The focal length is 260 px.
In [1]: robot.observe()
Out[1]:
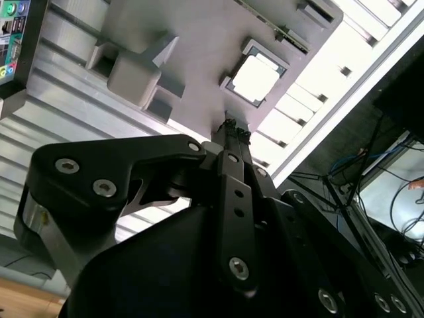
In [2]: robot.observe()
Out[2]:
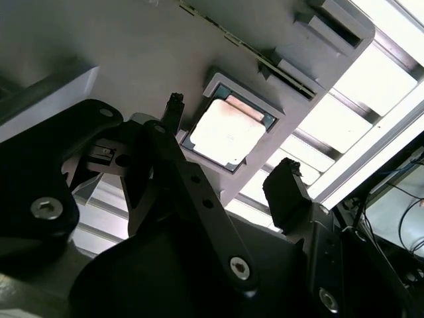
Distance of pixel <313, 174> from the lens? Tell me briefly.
It's about 230 mm away.
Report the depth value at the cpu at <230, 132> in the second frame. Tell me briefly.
About 183 mm from the camera.
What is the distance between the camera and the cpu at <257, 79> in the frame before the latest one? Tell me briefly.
Roughly 298 mm.
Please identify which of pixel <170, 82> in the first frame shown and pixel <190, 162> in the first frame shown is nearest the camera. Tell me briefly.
Pixel <190, 162> in the first frame shown is closer to the camera.
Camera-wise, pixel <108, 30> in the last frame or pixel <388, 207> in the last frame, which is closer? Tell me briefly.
Pixel <108, 30> in the last frame sits closer.
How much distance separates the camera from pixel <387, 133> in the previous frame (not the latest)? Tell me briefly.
Roughly 1244 mm.
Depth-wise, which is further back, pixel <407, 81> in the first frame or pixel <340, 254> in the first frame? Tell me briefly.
Pixel <407, 81> in the first frame, it's more distant.
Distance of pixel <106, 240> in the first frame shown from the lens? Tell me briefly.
Its depth is about 71 mm.
